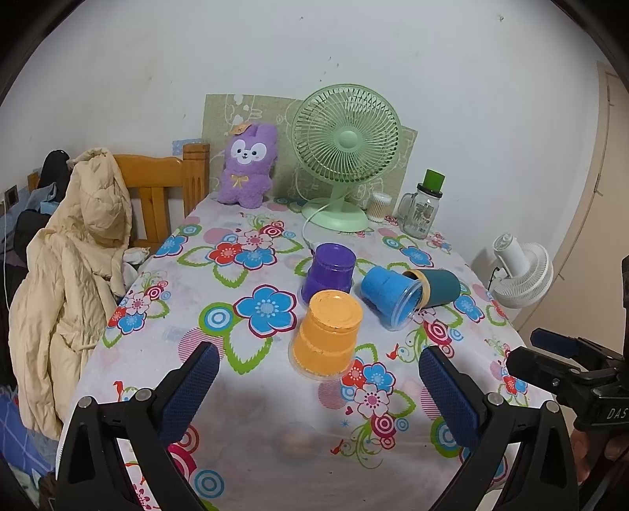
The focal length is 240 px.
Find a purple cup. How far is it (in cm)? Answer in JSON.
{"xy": [330, 270], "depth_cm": 29.3}
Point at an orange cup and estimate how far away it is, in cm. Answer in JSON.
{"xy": [324, 343], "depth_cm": 22.2}
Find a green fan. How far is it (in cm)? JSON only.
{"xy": [346, 128], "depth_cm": 38.4}
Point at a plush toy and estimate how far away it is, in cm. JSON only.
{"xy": [252, 151], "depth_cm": 51.5}
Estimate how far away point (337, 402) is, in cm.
22.9
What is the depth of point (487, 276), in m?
0.906
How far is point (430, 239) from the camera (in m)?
0.637
